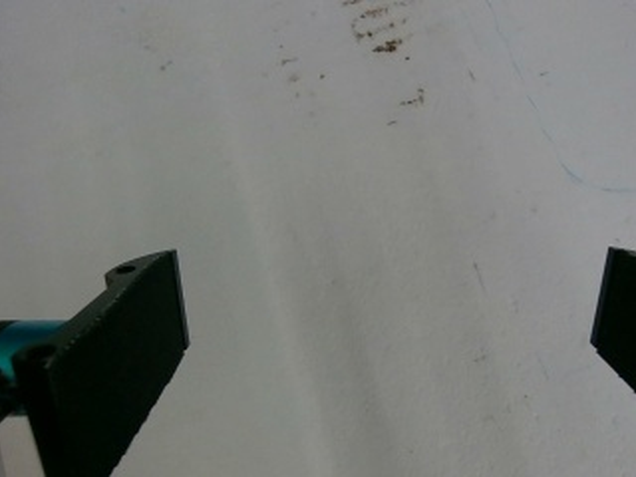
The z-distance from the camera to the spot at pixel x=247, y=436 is 0.20 meters.
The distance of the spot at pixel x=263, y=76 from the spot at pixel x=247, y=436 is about 0.18 meters.
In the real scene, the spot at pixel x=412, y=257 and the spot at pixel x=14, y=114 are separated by 0.22 meters, point to point.
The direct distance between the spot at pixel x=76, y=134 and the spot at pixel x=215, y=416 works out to 0.16 meters.
